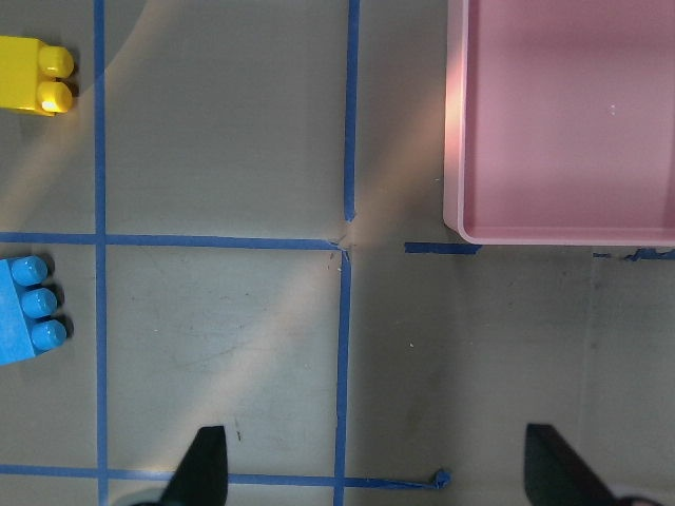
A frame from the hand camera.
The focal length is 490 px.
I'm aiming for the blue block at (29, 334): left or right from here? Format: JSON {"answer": "left"}
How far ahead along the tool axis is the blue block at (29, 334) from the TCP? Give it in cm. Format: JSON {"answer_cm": 28.7}
